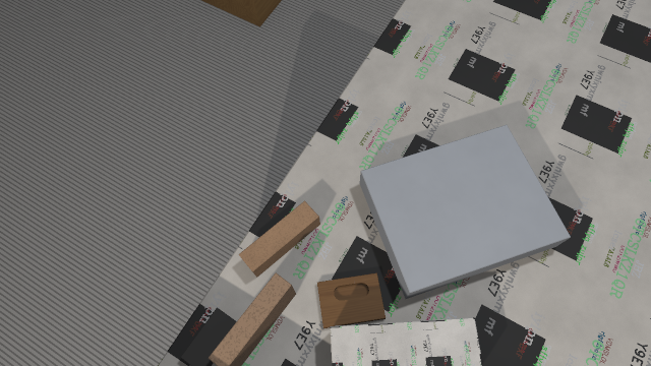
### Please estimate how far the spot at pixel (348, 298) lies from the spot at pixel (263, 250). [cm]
11.1

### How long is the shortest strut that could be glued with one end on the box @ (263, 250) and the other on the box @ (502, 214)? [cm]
6.4

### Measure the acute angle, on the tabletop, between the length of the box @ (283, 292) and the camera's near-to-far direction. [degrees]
41

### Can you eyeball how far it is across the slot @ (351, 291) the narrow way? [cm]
1.7

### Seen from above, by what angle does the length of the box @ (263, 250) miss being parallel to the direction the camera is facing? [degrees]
53

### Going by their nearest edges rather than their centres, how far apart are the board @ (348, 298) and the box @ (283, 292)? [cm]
2.6

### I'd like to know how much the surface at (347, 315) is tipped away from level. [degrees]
0

